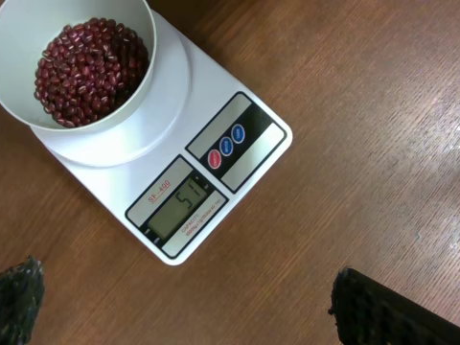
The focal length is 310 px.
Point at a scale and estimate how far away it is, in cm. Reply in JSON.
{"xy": [170, 168], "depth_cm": 25.5}
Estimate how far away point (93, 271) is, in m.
0.27
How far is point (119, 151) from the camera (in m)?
0.24
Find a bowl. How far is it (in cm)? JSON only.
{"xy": [30, 20], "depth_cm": 22.1}
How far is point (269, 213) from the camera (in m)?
0.27
